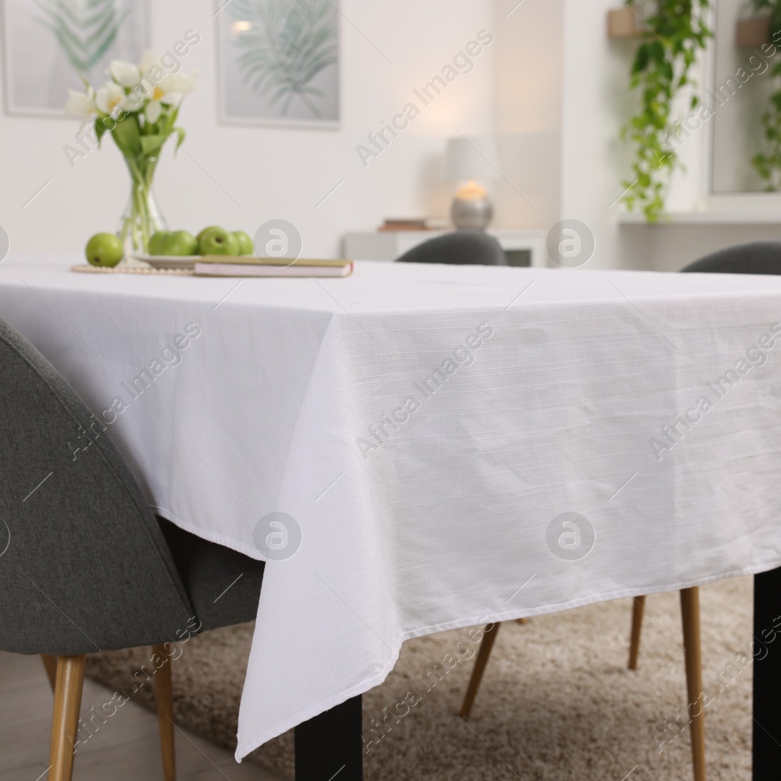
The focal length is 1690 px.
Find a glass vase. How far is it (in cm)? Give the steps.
Position in the image: (141, 207)
Edge pixels: (139, 252), (143, 159)
Size in pixels = √((143 - 139)² + (252 - 159)²) = 93 px
True size ≈ 20.5 cm
Distance = focal length × true size / size in pixels = 1690 × 20.5 / 93 = 372.5 cm
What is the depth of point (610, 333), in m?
2.49
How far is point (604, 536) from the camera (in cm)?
250.8
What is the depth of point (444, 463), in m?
2.37
